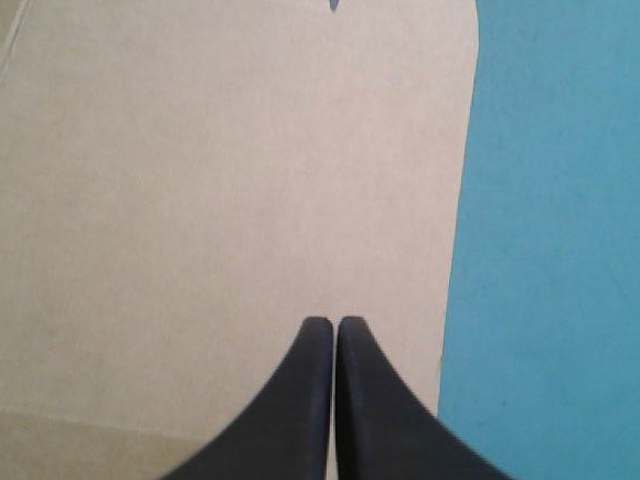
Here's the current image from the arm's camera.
[INFO] camera depth of the board at (199,194): 32.3 cm
[INFO] the spot at pixel (238,224) depth from viewpoint: 32.1 cm
[INFO] the spot at pixel (151,97) depth (from camera): 33.3 cm
